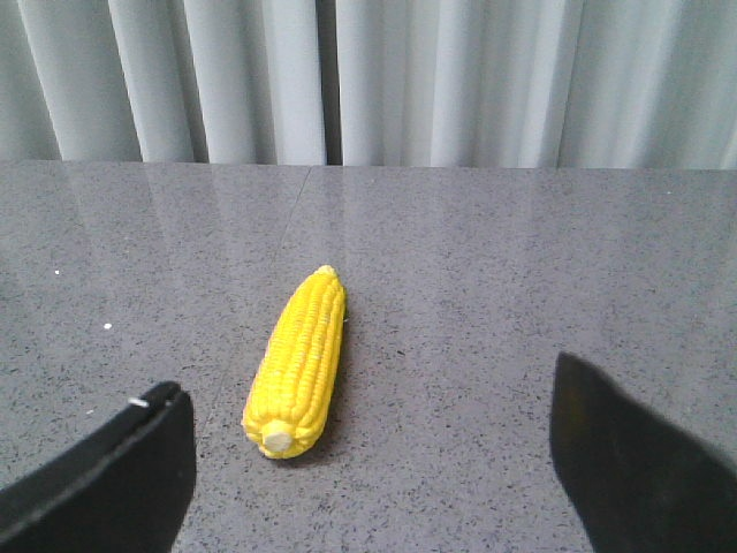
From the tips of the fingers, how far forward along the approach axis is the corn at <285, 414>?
Approximately 16.6 cm

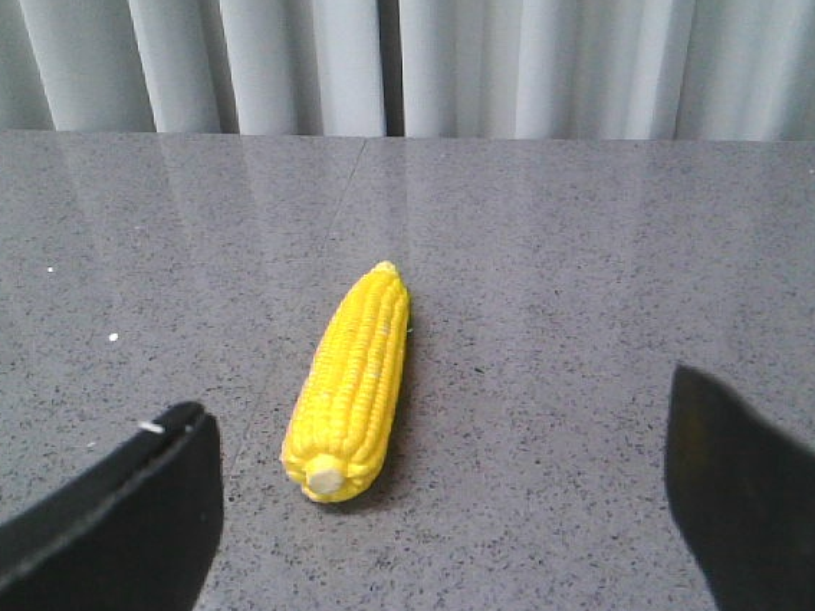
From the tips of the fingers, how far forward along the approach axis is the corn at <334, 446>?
Approximately 16.6 cm

